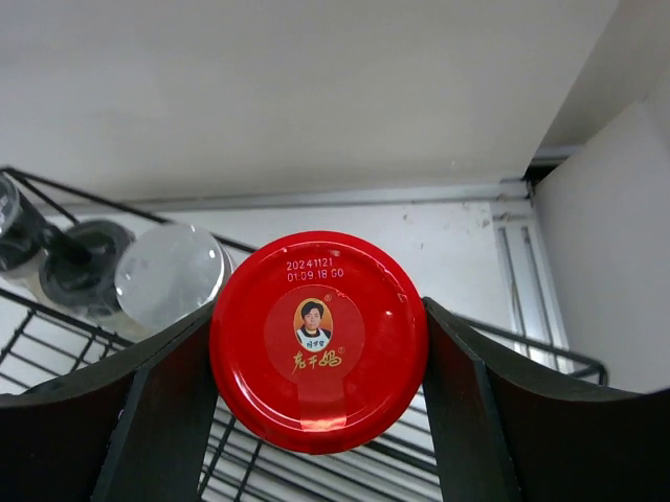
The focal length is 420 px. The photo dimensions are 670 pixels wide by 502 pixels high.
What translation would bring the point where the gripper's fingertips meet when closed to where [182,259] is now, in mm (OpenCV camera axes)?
(-74, -16, 64)

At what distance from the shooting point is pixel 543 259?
1.743 ft

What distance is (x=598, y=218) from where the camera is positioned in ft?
1.549

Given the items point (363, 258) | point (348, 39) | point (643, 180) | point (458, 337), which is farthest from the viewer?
point (643, 180)

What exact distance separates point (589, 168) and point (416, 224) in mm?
217

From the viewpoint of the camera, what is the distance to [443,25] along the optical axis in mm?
361

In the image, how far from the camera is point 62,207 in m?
0.575

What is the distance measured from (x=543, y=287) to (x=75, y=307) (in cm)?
49.5

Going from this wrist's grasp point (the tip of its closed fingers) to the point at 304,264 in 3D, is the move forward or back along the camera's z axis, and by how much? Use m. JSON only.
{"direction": "back", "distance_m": 0.023}

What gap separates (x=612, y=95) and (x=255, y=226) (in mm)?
439

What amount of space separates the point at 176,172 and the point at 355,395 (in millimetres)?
503

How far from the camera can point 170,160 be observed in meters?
0.520

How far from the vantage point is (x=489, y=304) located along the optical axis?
19.55 inches

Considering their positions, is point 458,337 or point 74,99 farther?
point 74,99

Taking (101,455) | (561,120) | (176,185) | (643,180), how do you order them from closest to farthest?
(101,455) < (643,180) < (561,120) < (176,185)

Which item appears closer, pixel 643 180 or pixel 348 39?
pixel 348 39

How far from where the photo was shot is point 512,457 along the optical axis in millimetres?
68

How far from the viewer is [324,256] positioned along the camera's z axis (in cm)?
12.7

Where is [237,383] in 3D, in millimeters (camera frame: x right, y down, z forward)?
(-27, 35, 111)

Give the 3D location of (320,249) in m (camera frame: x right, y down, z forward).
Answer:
(-0.005, -0.001, 0.127)

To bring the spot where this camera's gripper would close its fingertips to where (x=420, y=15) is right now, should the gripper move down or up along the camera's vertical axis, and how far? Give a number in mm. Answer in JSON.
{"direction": "up", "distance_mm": 224}

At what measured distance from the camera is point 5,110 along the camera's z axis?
44.4 centimetres

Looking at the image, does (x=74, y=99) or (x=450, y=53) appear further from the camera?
(x=74, y=99)

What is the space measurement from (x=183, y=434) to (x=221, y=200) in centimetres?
50.5

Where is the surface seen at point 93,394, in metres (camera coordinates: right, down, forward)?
(-0.041, 0.024, 0.068)

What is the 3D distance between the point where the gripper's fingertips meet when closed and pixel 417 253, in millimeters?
394

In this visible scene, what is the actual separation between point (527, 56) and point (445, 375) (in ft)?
1.282
